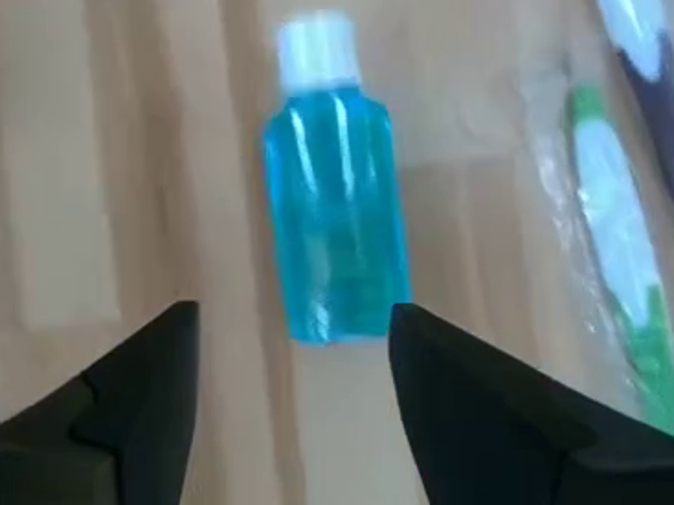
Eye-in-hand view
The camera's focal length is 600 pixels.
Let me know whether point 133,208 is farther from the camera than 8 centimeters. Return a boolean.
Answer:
true
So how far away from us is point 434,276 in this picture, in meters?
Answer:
0.186 meters
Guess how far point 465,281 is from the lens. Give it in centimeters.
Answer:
18.7 centimeters
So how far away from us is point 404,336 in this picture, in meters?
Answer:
0.100 meters
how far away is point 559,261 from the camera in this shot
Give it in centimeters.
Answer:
18.8 centimeters
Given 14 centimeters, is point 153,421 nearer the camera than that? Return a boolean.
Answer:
true
